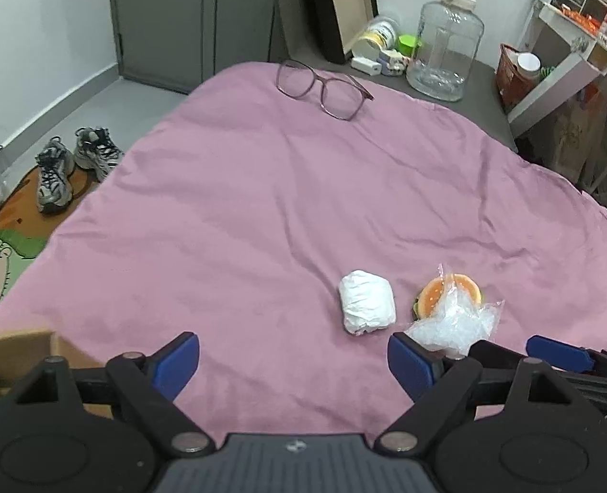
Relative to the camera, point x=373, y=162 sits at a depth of 0.392 metres.
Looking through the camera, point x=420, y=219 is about 0.357 metres away.
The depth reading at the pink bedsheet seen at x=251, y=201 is 0.339 metres.
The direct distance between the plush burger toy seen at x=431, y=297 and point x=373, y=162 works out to 0.175 metres.
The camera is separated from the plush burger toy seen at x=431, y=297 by 0.287 metres.
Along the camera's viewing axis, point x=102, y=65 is 1.175 metres out.
